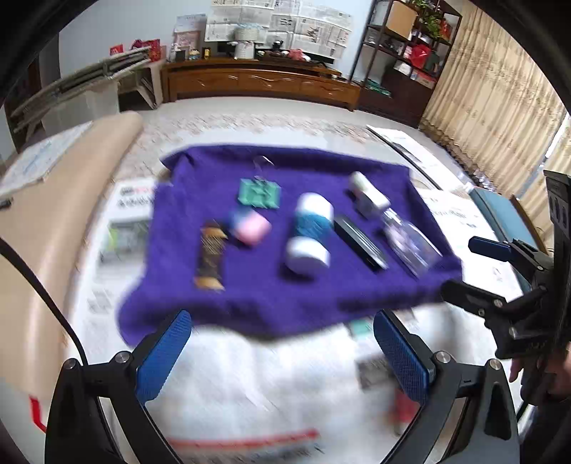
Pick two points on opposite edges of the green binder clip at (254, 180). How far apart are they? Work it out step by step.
Actual size ≈ 4.1 cm
Endpoints: (240, 179), (277, 183)
Size in the image = √((277 - 240)² + (183 - 179)²) = 37 px
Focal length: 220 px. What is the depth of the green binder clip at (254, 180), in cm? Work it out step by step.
Distance from the camera = focal length · actual size / size in the image = 220 · 4.1 / 37 = 24.4 cm
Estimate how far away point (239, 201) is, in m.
0.243
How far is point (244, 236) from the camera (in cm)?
20.2
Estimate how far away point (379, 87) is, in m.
1.731
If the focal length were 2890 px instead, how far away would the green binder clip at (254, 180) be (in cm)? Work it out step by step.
Distance from the camera = focal length · actual size / size in the image = 2890 · 4.1 / 37 = 320.2 cm
